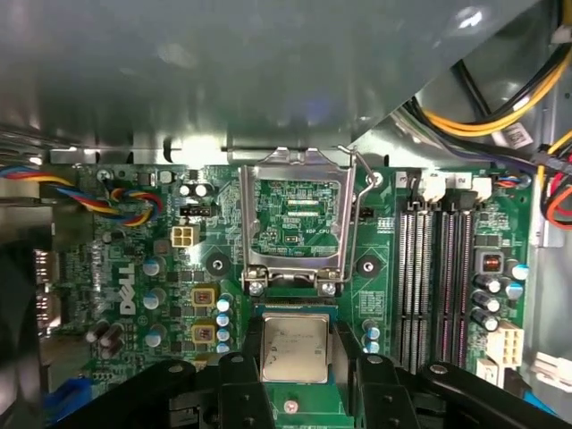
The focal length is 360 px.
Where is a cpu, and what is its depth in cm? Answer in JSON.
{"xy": [294, 347], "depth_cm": 16.2}
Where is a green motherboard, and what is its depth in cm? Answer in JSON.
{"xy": [135, 269], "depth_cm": 17.8}
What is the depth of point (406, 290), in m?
0.176
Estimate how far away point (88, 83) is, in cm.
7.1
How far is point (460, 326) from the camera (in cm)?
17.3
